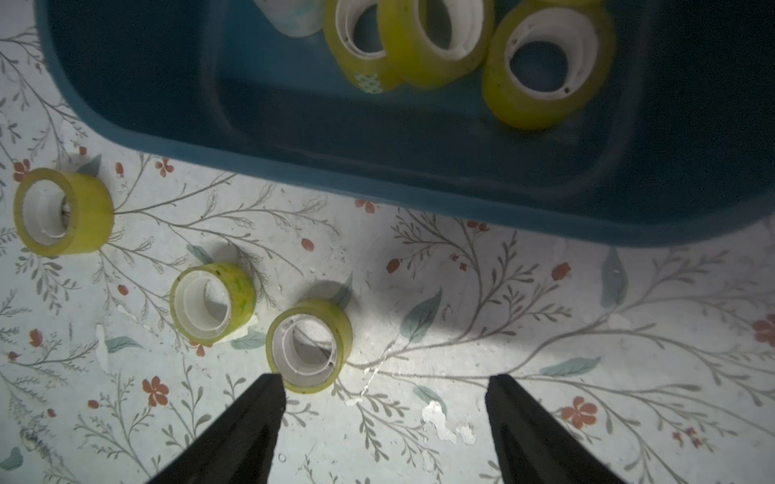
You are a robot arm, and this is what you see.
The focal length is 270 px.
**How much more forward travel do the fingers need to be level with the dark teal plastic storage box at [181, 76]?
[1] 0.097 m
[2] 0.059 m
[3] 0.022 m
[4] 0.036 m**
1

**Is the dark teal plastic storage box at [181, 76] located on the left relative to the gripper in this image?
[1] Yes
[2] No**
1

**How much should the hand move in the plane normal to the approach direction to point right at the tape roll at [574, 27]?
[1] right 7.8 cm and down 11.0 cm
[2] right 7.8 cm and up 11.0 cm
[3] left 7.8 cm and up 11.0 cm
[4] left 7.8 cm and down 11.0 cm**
2

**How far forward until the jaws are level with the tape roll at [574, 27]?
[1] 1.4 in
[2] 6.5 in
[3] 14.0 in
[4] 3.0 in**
4

